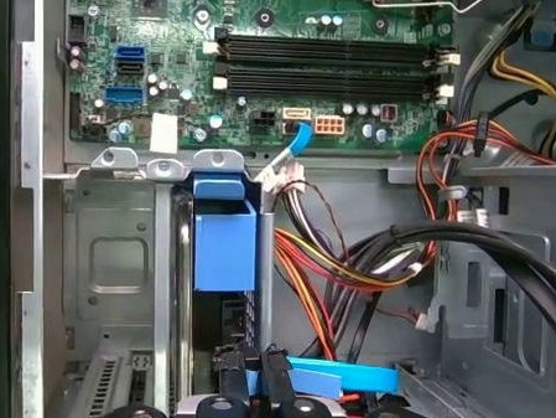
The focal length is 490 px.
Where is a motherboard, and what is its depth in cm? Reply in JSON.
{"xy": [222, 14], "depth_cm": 30.2}
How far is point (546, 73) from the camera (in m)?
0.335
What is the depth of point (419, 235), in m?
0.269
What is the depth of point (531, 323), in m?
0.296
